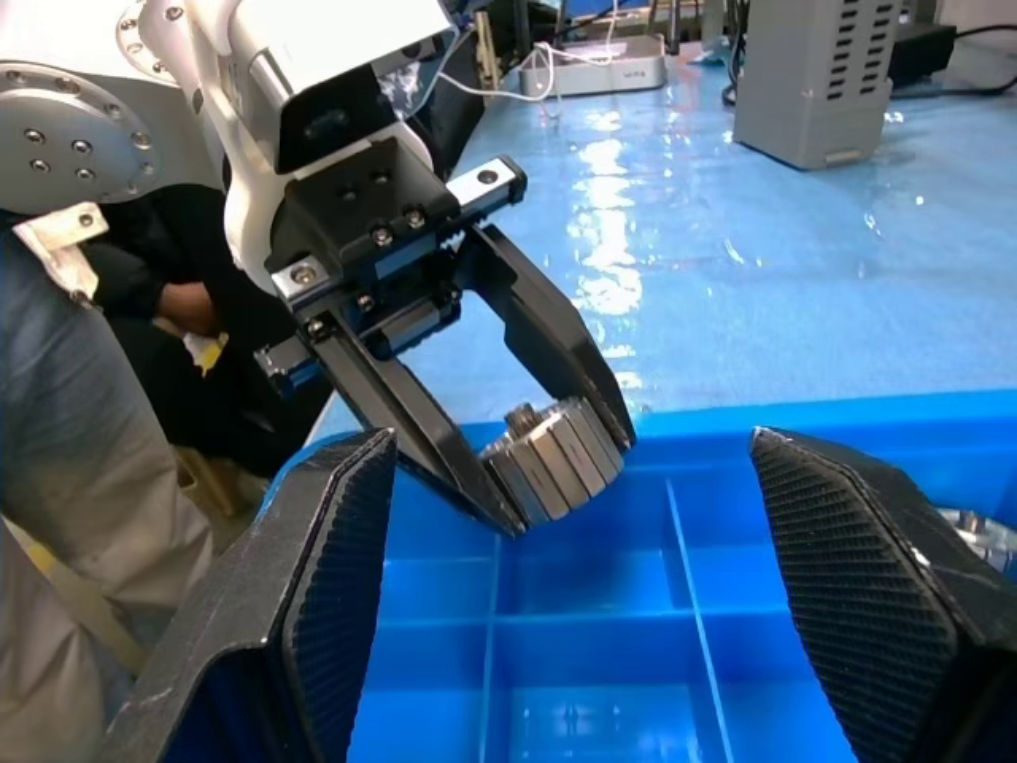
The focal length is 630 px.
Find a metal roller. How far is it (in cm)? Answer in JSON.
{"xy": [556, 457], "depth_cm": 14.6}
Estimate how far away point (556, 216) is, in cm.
51.5
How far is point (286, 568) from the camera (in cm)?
6.4
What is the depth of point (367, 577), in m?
0.083
